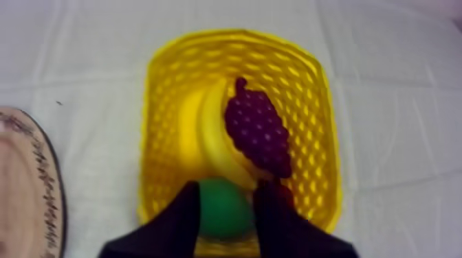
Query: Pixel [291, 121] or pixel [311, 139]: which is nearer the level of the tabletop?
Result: Pixel [291, 121].
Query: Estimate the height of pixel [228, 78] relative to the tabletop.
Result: 0.025 m.
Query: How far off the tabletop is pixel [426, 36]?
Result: 0.000 m.
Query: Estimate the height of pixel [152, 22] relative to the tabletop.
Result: 0.000 m.
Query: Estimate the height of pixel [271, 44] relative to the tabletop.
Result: 0.095 m.
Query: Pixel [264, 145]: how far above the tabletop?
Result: 0.043 m.
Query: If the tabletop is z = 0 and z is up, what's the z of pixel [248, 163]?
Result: 0.025 m.
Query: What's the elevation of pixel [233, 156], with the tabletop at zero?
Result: 0.025 m.
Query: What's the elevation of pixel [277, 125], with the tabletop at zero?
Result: 0.045 m.
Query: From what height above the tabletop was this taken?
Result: 0.321 m.
